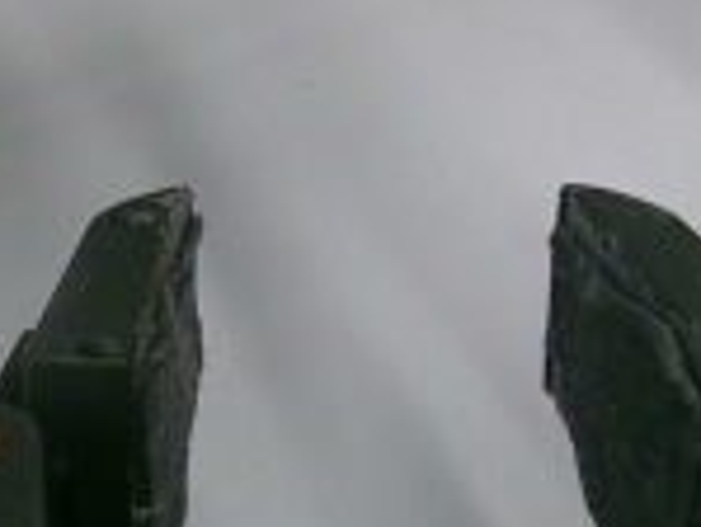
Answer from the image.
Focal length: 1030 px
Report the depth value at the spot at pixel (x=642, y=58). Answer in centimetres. 22.0 centimetres
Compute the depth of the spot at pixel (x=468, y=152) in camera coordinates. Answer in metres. 0.219 metres
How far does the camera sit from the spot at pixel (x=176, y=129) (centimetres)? 25.4 centimetres
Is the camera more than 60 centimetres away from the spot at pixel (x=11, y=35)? No
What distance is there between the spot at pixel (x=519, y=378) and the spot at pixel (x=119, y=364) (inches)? 4.7 inches
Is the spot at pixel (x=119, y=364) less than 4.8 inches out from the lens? Yes
